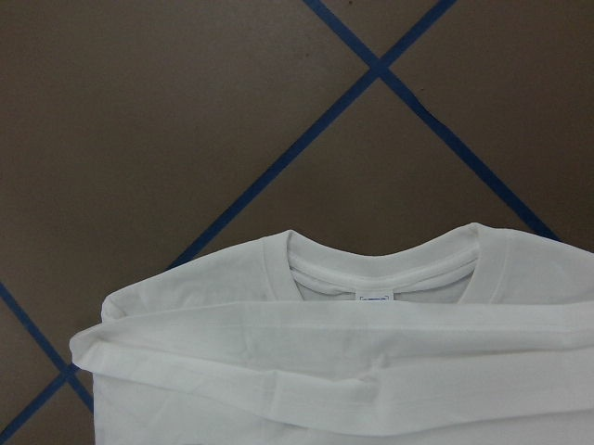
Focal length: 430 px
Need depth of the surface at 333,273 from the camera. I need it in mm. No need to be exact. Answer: ~351 millimetres
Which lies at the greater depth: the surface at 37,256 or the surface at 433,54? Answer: the surface at 37,256
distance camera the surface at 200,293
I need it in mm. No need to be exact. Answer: ~371 millimetres
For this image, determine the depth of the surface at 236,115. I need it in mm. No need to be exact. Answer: ~374 millimetres
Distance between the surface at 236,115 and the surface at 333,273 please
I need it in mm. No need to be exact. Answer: ~160 millimetres
